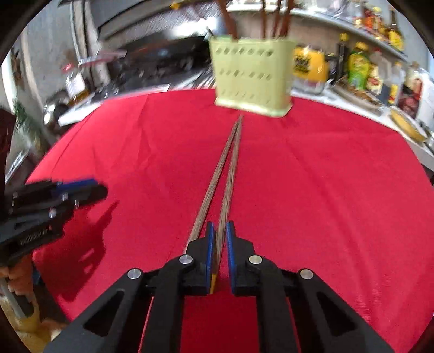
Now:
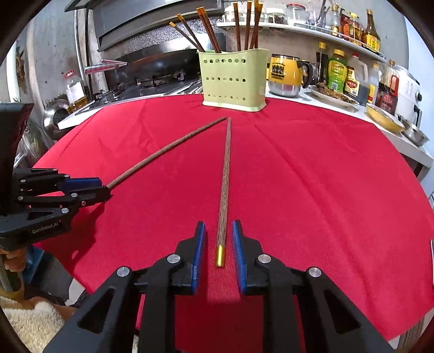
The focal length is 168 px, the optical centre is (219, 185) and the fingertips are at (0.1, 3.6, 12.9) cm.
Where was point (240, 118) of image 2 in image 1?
[261, 123]
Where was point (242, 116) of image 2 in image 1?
[265, 121]
